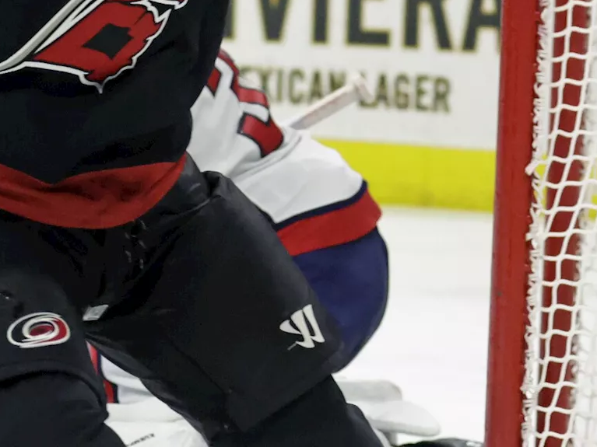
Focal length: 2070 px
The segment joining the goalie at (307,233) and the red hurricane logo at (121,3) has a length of 4 feet.
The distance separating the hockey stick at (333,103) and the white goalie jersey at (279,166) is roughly 2 feet.
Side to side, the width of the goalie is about 2 feet.
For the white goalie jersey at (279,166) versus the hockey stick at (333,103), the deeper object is the hockey stick.
